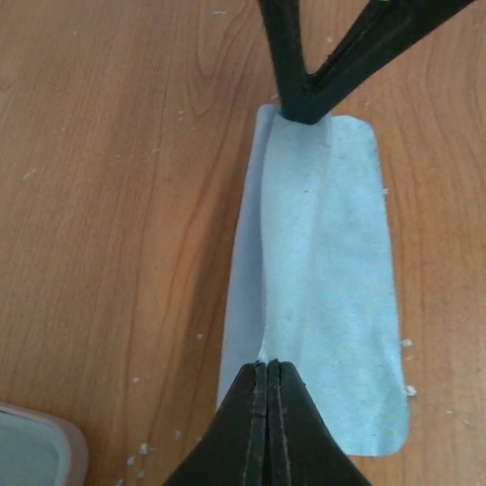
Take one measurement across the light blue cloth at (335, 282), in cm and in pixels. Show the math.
True size ≈ 6.3 cm
Opposite edges: (232, 272), (394, 288)
Size in the image = √((394 − 232)² + (288 − 272)²) = 163 px
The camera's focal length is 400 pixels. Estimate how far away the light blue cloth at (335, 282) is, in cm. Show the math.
Depth = focal length × true size ÷ size in the image = 400 × 6.3 ÷ 163 = 15.5 cm
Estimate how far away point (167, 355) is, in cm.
15.2
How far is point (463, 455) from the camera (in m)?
0.127
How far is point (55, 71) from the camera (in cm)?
22.7
